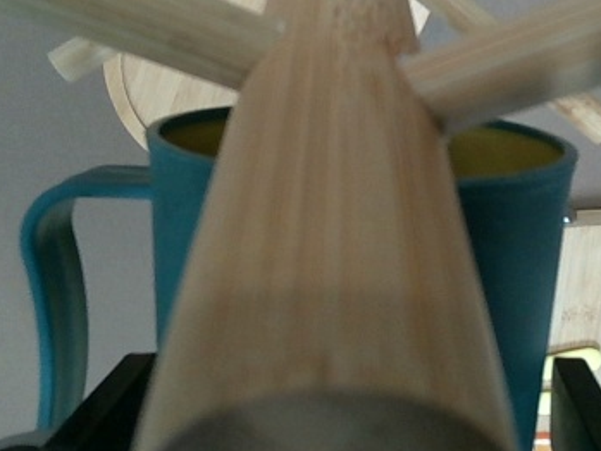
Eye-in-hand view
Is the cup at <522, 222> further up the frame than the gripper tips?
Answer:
yes
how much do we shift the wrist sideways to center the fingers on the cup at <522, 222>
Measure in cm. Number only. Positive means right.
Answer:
3.1
